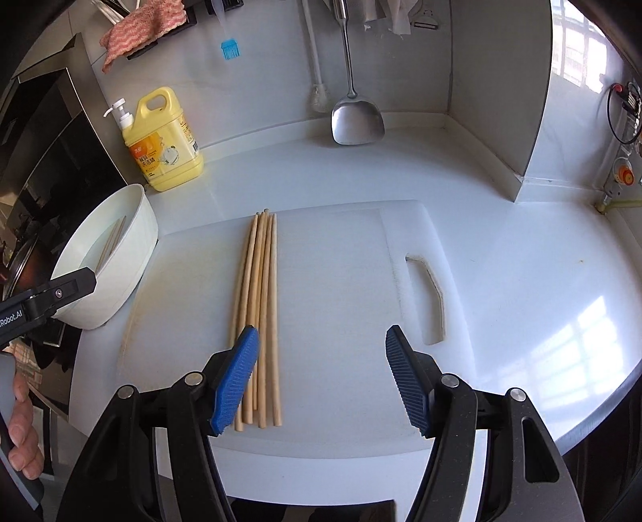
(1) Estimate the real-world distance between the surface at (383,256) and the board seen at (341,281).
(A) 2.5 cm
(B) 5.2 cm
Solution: (B)
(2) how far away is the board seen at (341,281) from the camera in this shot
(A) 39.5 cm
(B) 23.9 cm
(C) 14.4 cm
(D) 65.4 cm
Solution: (B)
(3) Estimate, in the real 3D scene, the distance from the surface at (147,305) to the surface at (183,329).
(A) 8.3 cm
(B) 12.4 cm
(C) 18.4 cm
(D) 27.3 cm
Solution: (A)
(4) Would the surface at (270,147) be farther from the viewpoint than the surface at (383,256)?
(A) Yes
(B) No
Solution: (A)
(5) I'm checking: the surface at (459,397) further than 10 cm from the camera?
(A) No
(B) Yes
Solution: (A)
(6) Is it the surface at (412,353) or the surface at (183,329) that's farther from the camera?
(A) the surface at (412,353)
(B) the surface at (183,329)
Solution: (B)
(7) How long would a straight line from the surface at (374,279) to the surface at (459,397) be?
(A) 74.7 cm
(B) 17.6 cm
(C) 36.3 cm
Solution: (B)
